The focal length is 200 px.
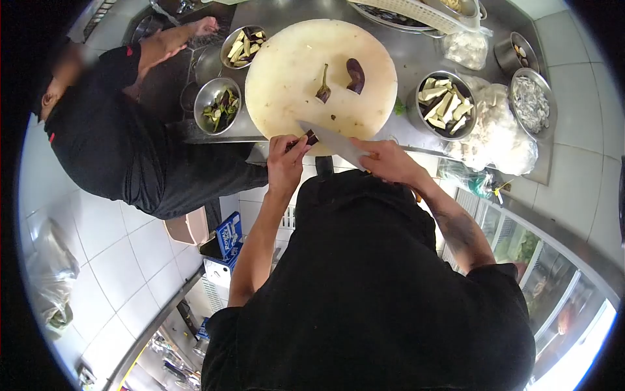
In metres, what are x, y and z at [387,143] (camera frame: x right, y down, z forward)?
(0.111, -0.106, 0.355)

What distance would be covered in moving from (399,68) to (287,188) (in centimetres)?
46.0

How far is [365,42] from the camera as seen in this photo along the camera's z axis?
36.4 cm

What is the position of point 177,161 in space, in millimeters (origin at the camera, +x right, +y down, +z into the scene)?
(-496, -129, 519)

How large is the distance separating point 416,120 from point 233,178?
30.51 inches

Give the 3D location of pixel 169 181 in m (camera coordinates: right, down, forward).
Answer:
(-0.509, -0.060, 0.494)

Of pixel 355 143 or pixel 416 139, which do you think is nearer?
pixel 355 143

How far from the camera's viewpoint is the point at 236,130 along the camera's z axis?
59.2 cm

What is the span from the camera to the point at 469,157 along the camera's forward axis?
1.547 ft

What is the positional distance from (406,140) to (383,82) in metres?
0.19

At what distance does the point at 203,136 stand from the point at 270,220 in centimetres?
42.5

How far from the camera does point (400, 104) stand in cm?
49.1

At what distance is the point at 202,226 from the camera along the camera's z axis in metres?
0.94

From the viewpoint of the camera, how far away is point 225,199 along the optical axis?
4.006 ft

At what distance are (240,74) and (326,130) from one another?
0.35 m

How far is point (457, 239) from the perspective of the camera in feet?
1.02

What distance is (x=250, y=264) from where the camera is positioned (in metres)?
0.36

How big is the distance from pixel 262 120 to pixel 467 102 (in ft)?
1.65

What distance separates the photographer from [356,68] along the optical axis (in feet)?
1.22
